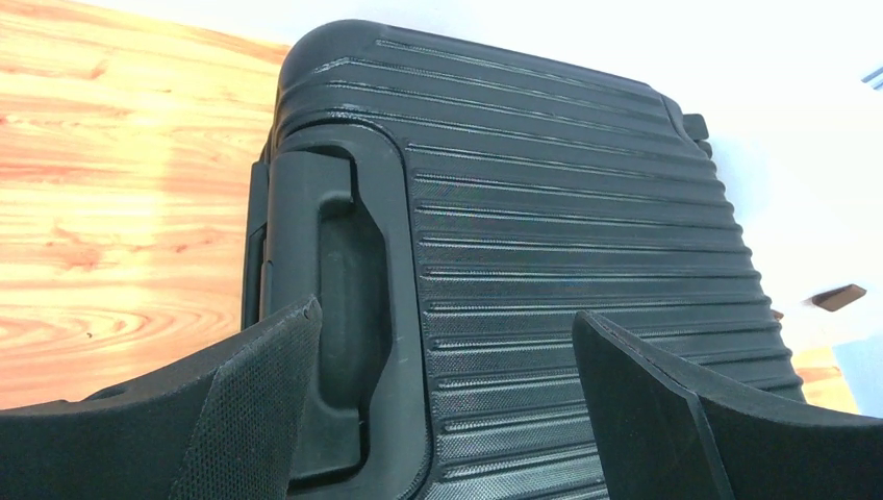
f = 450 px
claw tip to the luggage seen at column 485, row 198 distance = 12.9 cm.
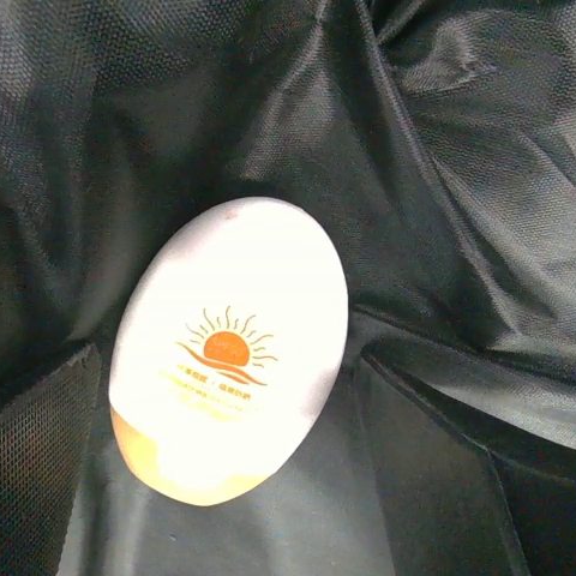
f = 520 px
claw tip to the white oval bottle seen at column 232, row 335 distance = 2.4 cm.
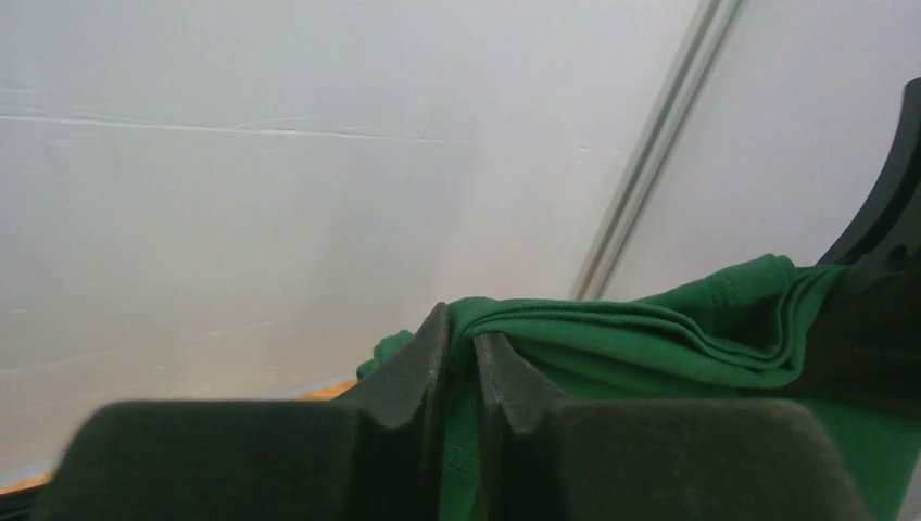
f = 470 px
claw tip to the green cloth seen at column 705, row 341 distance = 7.6 cm.
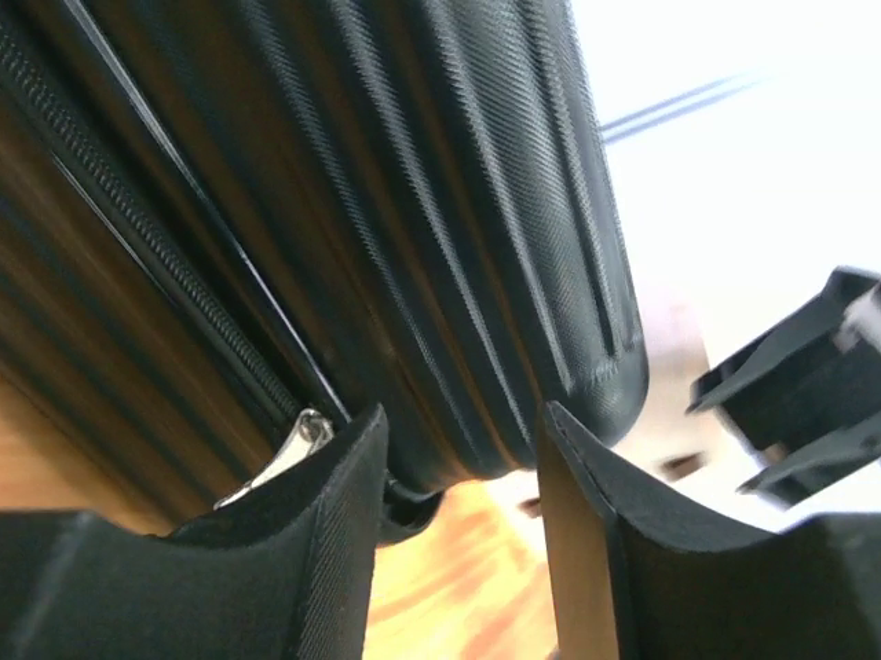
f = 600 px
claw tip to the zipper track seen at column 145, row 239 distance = 9.4 cm.
